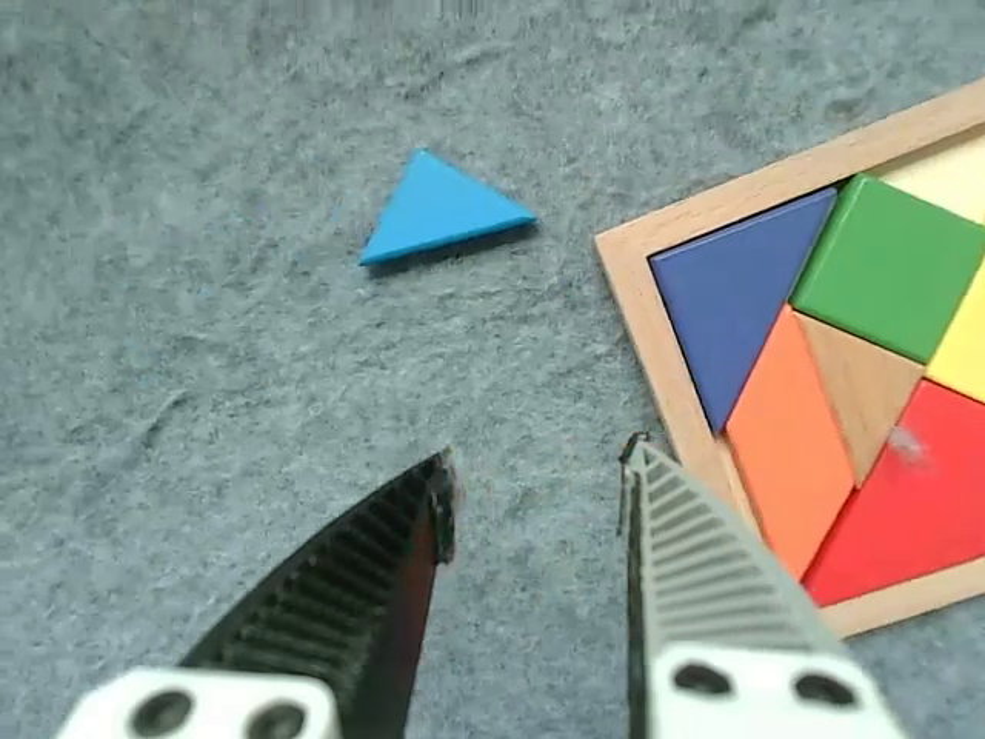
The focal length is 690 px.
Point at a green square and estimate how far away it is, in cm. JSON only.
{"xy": [890, 268], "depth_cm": 16.8}
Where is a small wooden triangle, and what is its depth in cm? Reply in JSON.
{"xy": [870, 381], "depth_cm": 17.2}
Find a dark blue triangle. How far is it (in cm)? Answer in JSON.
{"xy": [727, 284], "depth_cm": 17.3}
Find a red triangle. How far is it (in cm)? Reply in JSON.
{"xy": [911, 524], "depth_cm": 17.7}
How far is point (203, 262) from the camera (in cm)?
19.2
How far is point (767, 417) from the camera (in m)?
0.176
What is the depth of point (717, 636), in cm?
8.2
